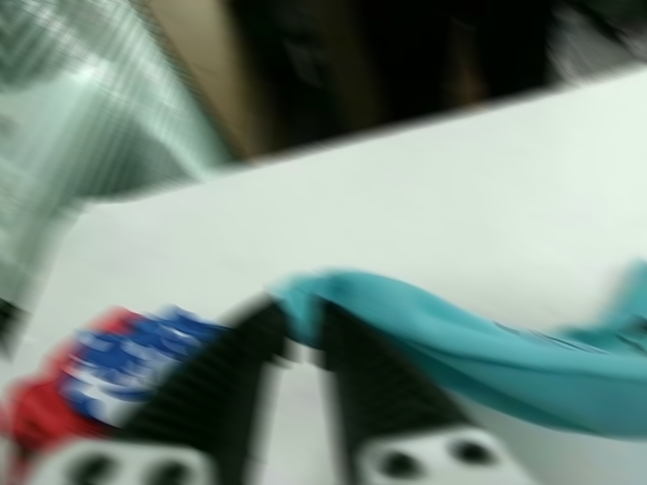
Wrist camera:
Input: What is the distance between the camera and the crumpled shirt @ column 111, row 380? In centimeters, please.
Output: 39.0 cm
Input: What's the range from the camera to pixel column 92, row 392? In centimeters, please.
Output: 38.2 cm
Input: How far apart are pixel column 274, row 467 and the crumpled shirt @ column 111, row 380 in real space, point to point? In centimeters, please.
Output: 15.6 cm
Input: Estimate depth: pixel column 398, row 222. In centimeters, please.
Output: 50.1 cm
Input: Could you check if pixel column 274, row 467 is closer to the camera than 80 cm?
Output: yes
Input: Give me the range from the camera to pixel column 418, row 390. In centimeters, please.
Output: 9.3 cm
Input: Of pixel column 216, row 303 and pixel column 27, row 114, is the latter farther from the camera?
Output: yes
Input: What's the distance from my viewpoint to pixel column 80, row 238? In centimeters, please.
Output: 64.9 cm
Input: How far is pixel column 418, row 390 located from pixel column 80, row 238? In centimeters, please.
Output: 66.5 cm
